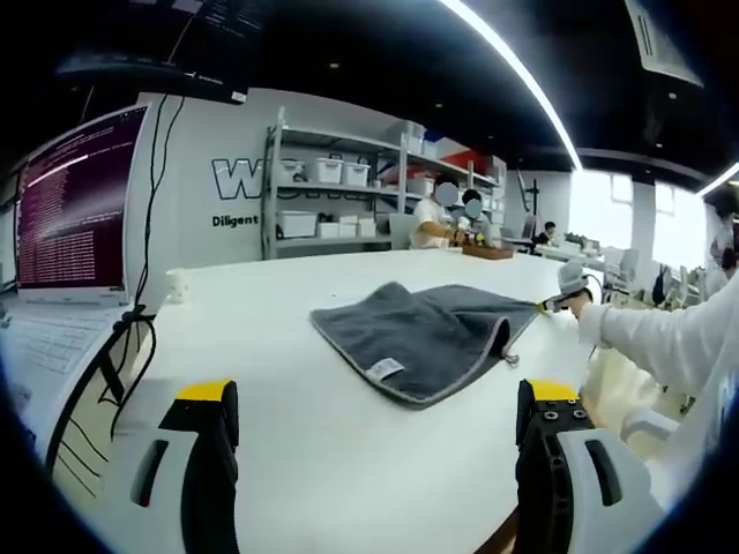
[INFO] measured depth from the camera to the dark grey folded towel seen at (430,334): 439 mm
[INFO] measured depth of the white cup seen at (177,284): 490 mm
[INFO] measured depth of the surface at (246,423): 214 mm
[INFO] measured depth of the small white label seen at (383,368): 338 mm
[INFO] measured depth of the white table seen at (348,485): 158 mm
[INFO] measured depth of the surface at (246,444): 183 mm
